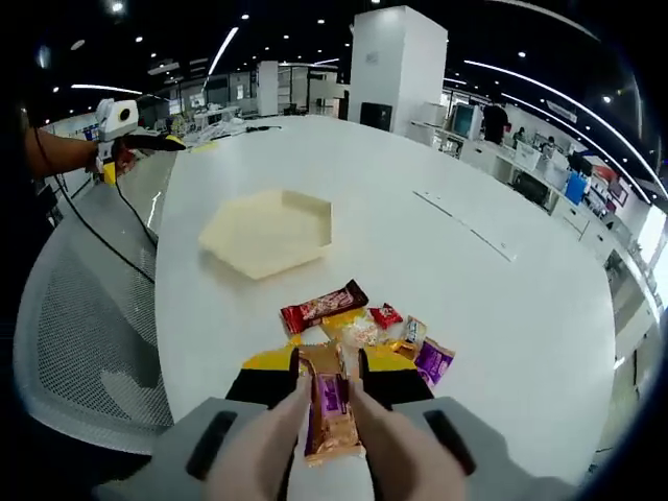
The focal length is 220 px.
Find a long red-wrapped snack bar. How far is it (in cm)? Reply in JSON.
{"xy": [300, 317], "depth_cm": 22.9}
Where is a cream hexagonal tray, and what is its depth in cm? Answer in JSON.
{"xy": [265, 234], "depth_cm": 34.5}
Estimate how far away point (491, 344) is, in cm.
20.8
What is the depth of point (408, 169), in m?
0.644
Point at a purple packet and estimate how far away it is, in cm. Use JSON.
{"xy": [434, 359], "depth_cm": 19.0}
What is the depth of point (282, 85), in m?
4.932
